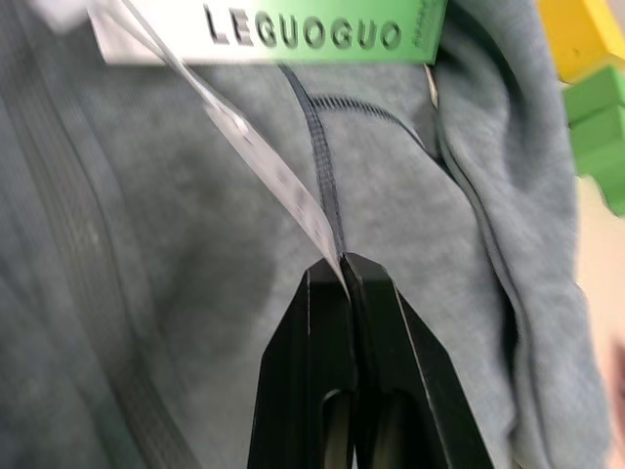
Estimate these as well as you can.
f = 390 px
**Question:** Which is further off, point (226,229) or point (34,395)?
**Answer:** Point (226,229).

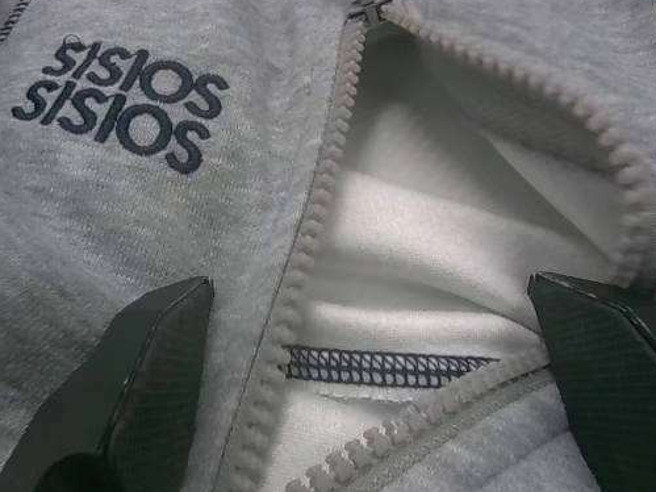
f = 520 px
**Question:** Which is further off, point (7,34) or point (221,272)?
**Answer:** Point (7,34).

